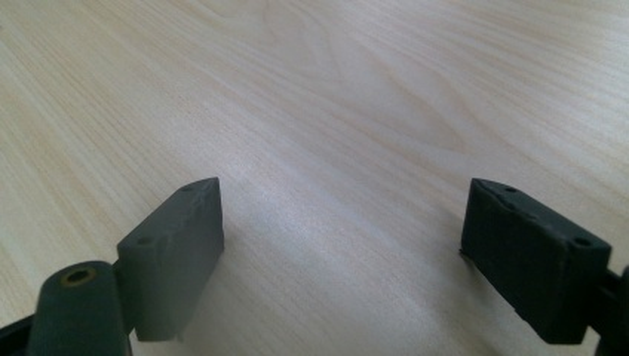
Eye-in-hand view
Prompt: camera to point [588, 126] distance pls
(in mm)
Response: 126mm

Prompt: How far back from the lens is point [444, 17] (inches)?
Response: 6.3in

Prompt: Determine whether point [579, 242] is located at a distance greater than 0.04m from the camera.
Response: yes

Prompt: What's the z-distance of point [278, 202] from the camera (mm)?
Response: 110mm

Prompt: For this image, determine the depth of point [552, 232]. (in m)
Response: 0.062m

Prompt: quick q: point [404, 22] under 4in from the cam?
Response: no

